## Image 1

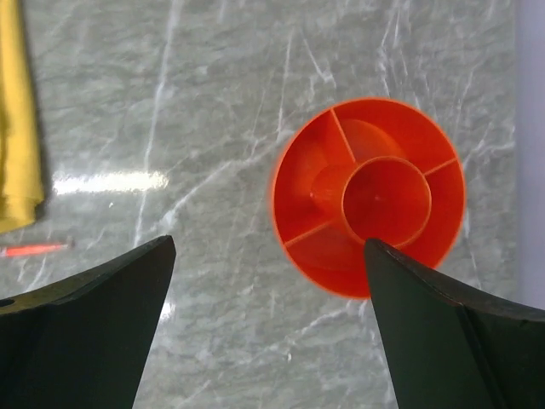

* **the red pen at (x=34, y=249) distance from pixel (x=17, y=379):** 0.30 m
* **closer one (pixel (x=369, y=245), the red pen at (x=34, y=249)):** pixel (x=369, y=245)
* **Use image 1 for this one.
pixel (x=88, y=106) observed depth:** 0.31 m
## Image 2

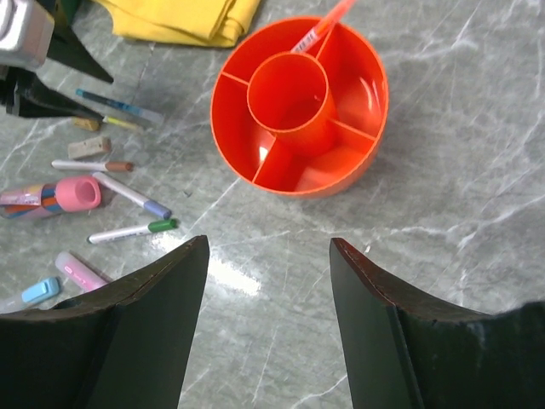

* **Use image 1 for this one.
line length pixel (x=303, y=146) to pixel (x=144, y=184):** 0.15 m
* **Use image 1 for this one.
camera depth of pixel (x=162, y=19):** 0.31 m
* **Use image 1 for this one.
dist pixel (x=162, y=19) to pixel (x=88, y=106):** 0.11 m
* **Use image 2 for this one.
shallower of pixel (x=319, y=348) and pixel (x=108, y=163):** pixel (x=319, y=348)
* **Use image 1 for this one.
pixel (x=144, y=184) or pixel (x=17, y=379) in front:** pixel (x=17, y=379)
